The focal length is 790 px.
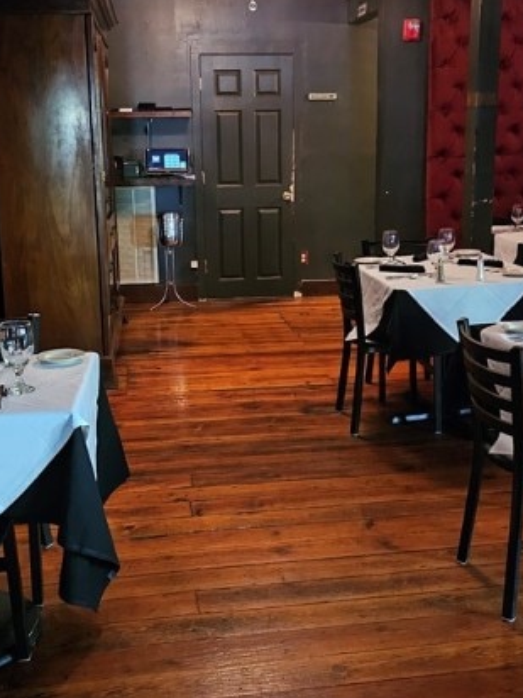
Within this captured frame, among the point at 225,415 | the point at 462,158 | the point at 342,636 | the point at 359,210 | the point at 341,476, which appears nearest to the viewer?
the point at 342,636

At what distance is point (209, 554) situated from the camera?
2979 millimetres

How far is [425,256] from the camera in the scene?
4.87m

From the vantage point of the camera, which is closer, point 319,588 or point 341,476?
point 319,588

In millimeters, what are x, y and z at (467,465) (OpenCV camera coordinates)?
(961, 538, 3748)

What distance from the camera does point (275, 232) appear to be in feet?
24.6

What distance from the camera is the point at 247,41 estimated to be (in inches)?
281

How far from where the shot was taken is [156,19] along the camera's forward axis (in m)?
7.02

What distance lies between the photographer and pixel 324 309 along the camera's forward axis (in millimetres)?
7096

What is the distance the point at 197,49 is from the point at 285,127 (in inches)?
41.8

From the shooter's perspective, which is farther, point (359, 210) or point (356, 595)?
point (359, 210)

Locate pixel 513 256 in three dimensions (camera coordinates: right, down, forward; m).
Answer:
(1.76, -0.65, 5.56)

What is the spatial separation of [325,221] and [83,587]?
5834 mm

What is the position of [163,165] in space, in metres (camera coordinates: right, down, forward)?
(-0.89, -1.66, 7.07)

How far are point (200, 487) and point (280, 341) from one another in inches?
102

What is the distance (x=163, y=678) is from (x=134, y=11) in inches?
244

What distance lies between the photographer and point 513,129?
6.08 meters

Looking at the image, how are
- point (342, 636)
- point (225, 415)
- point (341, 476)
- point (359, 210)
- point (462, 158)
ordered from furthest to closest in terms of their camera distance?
point (359, 210) → point (462, 158) → point (225, 415) → point (341, 476) → point (342, 636)

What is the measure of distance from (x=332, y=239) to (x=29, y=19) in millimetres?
3920

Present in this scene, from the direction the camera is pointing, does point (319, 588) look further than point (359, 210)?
No

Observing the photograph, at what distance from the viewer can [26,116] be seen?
14.7 ft

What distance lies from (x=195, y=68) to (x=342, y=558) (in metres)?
5.42

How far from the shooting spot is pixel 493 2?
5.03 metres
